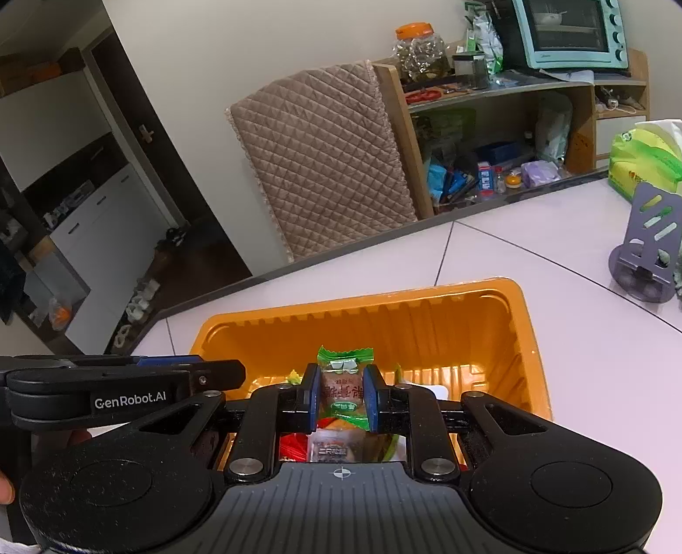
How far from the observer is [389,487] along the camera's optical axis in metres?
0.05

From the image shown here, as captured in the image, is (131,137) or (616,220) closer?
(616,220)

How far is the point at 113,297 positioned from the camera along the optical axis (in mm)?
1913

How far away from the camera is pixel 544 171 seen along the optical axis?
0.81m

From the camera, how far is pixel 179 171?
261.2 cm

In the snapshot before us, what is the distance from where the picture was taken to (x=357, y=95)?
2.625 ft

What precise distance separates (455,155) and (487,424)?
1136 mm

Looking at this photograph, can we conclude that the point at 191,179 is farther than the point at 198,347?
Yes

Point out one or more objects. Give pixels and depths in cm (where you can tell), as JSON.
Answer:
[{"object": "green-ended snack packet", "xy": [345, 385], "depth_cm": 13.4}, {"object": "orange plastic tray", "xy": [456, 315], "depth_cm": 22.4}, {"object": "grey phone stand", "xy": [648, 249]}]

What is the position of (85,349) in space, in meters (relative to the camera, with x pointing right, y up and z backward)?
(-1.611, -0.432, -1.558)

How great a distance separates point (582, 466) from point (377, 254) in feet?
1.17

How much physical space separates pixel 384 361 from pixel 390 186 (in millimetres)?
778

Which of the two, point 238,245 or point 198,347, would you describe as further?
point 238,245

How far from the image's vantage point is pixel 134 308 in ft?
6.55

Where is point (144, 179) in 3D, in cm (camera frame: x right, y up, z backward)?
(-176.6, 90.3, -248.1)

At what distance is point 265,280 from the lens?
1.422 ft

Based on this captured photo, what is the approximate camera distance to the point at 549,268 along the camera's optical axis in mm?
285

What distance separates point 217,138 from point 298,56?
0.41 metres
